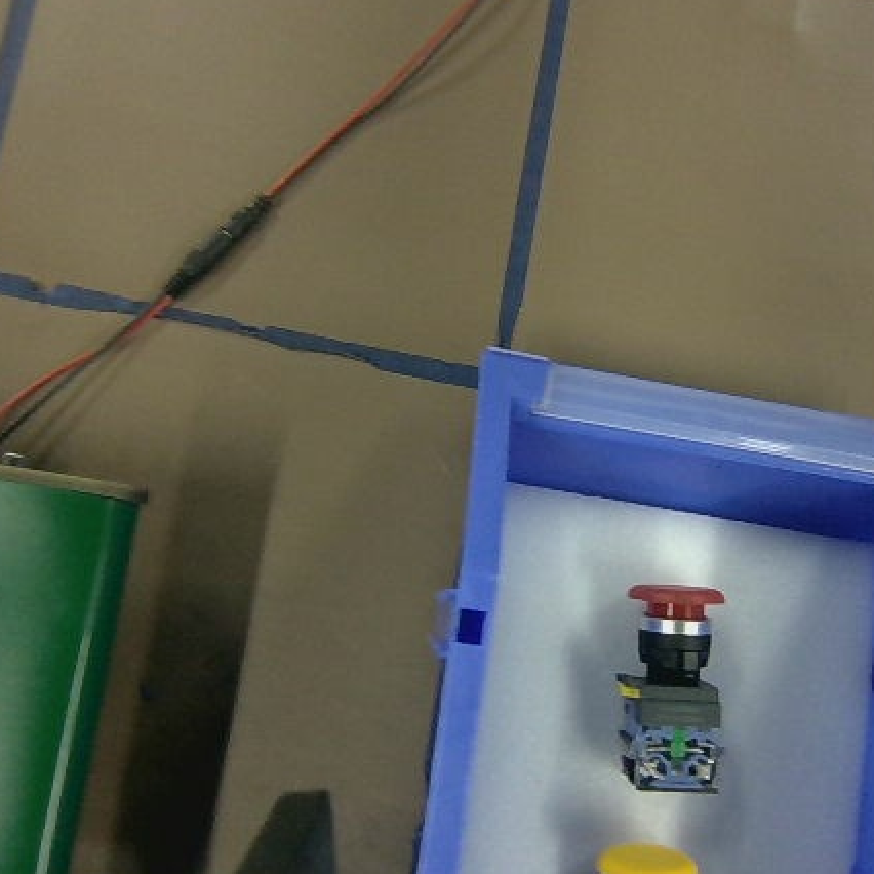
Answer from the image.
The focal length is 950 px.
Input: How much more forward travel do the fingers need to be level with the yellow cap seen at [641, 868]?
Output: 19.3 centimetres.
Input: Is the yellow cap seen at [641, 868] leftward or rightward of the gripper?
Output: Right.
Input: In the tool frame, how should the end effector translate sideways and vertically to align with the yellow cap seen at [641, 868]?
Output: Right 2.3 centimetres, then down 11.8 centimetres.
